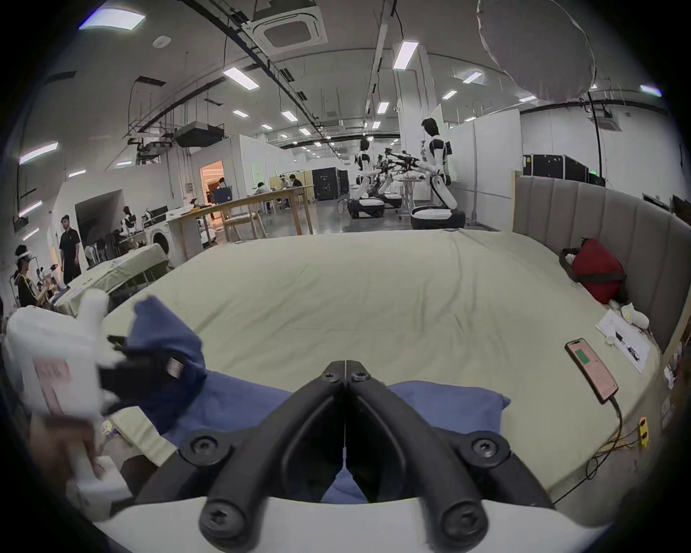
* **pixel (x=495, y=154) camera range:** 202.8 cm
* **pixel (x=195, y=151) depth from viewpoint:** 531.2 cm
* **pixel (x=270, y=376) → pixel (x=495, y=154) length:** 339.6 cm
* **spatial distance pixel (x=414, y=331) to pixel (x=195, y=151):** 896.1 cm
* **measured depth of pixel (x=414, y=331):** 36.7 cm
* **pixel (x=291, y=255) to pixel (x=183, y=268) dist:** 67.8 cm
